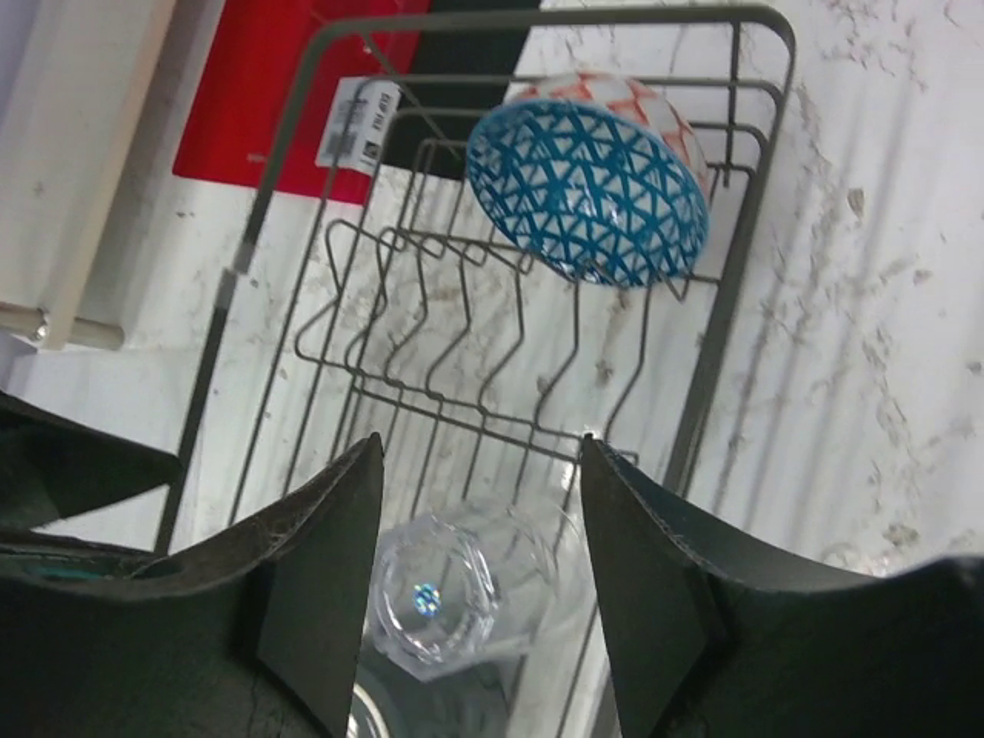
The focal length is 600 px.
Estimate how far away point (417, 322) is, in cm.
40.8
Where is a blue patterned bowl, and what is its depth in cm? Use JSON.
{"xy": [581, 185], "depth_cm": 32.4}
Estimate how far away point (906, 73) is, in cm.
29.7
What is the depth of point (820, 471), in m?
0.289
